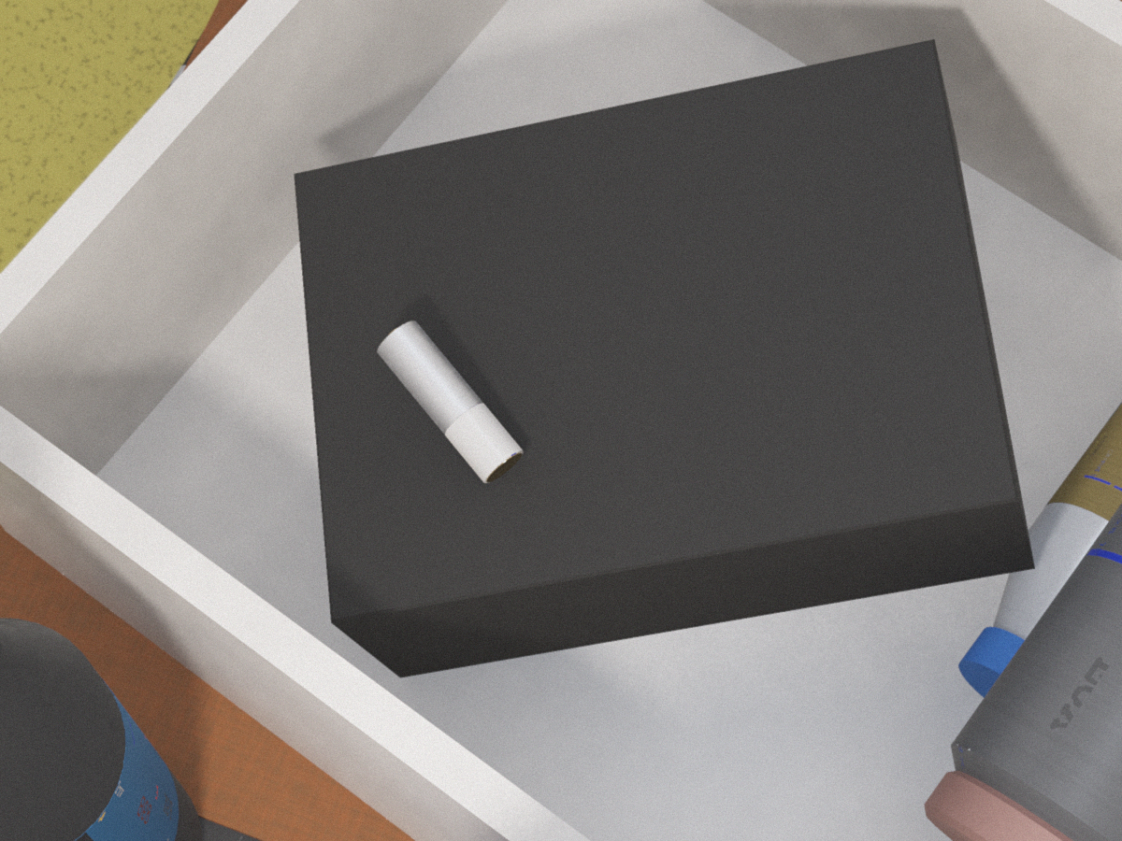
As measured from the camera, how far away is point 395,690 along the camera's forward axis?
2.642 feet

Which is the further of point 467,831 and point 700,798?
point 700,798

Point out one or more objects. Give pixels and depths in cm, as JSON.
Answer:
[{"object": "battery", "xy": [450, 402], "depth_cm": 73.5}]

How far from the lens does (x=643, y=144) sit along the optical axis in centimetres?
76.8

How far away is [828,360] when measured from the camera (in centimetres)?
73.3

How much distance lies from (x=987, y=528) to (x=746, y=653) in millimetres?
107

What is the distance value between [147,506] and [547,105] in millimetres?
192

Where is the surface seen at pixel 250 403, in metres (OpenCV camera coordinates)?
(-0.101, -0.006, 0.844)

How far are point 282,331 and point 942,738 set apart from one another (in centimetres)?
25.1

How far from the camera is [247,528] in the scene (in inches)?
32.60

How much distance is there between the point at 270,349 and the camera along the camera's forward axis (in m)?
0.85

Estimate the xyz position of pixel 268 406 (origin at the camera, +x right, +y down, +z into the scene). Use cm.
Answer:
(-9.5, -0.5, 84.4)

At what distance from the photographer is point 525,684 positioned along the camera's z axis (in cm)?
80.4

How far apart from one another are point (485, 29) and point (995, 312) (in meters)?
0.20

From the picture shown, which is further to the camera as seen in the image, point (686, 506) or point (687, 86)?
point (687, 86)

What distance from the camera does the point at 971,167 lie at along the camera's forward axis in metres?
0.86

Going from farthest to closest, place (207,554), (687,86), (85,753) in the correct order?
(687,86), (207,554), (85,753)

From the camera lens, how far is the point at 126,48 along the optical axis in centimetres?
186.2
